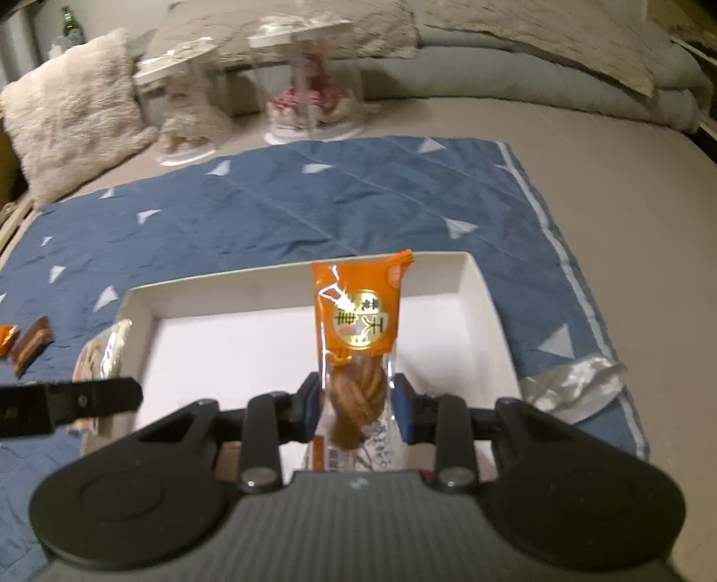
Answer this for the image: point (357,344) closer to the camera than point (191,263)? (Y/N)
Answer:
Y
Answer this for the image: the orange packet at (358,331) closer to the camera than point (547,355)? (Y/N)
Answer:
Y
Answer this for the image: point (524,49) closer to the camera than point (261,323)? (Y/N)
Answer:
N
